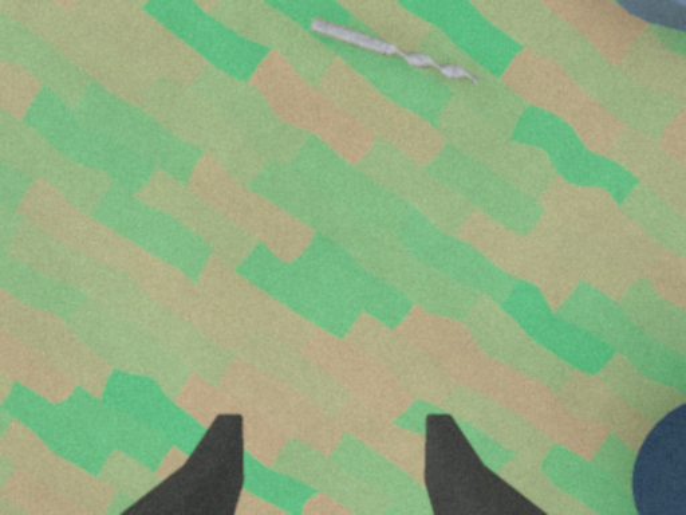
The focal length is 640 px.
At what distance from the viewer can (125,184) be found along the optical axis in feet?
0.916

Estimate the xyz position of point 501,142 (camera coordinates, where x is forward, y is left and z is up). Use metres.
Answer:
(0.279, -0.069, 0.050)

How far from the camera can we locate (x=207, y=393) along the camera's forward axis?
29.3cm

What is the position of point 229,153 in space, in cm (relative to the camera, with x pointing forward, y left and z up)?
(27.8, 4.9, 4.5)

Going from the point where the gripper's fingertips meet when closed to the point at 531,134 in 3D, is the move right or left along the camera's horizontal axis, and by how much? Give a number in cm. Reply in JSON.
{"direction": "right", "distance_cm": 8.4}

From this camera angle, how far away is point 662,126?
11.00 inches

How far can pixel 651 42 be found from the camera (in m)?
0.275

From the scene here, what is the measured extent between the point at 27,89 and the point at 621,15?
255 mm

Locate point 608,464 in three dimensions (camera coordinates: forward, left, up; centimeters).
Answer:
(30.0, -12.5, -9.7)

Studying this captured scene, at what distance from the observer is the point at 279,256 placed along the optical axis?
0.285m

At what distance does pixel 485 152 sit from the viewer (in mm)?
280

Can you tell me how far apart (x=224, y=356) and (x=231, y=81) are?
121mm

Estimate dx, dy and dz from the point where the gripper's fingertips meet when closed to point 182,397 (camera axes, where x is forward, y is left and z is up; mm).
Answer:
(156, 71, -23)

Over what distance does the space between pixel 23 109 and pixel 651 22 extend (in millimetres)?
271

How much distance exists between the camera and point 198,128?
0.277m

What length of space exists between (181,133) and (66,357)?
0.114 meters

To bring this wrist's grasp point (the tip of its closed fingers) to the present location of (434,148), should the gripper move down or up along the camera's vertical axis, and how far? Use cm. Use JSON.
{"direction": "up", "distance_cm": 8.9}

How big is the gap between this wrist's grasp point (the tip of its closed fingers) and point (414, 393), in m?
0.162

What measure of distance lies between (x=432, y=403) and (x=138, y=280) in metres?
0.144

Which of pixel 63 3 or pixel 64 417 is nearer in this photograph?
pixel 63 3

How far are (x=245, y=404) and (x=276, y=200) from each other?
0.094 meters

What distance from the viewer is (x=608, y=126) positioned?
27.9 centimetres

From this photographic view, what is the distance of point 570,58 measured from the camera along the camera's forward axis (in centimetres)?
27.5
